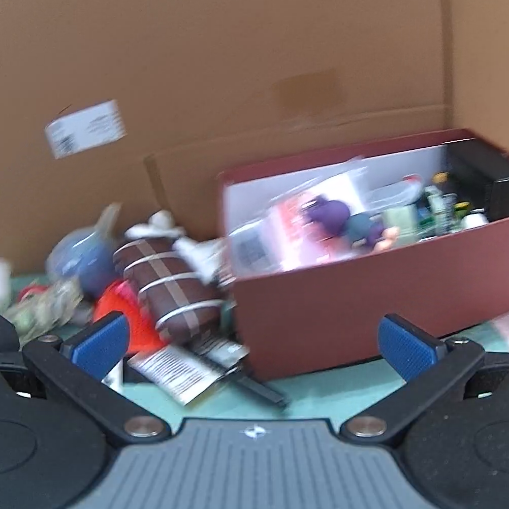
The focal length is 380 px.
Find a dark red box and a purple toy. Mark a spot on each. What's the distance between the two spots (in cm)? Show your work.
Dark red box: at (316, 317), depth ≈ 24.7 cm
Purple toy: at (330, 214), depth ≈ 26.8 cm
Gap across the image ≈ 7.1 cm
Depth gap = 26.8 - 24.7 = 2.1 cm
Total distance = √(gap across the image² + depth gap²) = √(7.1² + 2.1²) = 7.4 cm
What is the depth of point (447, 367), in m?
0.075
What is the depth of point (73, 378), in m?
0.069
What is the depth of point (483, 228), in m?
0.222
